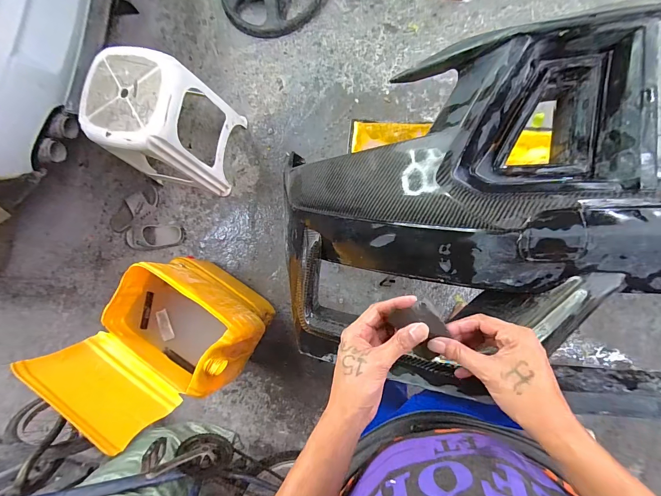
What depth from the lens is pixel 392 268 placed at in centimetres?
86.9

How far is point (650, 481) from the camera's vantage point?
3.674 ft

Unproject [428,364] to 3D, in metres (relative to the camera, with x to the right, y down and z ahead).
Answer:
(0.151, 0.180, 0.502)

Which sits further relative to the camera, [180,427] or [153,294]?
[180,427]

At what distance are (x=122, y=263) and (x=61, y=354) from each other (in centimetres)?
68.1

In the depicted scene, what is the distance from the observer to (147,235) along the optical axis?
4.756ft

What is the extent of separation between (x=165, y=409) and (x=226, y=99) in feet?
4.049

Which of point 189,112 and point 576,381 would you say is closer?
point 576,381

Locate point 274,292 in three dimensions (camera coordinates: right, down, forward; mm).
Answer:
(-232, 186, 1379)

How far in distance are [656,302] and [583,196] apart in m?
1.242

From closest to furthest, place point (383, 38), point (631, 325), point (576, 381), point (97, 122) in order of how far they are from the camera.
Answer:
point (576, 381), point (97, 122), point (631, 325), point (383, 38)

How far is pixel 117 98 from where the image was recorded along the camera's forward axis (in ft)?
3.372

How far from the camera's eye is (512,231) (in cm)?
41.0

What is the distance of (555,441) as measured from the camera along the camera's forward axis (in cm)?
28.0

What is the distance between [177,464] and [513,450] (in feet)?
3.652

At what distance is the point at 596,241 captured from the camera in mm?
382

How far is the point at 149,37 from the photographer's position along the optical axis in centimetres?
154.4

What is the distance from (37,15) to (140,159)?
1.634 ft

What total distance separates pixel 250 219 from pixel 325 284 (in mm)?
426

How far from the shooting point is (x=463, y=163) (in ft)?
1.528

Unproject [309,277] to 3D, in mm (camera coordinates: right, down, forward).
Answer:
(-43, 64, 700)

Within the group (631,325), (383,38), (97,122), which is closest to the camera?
(97,122)

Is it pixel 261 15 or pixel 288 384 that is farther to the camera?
pixel 261 15
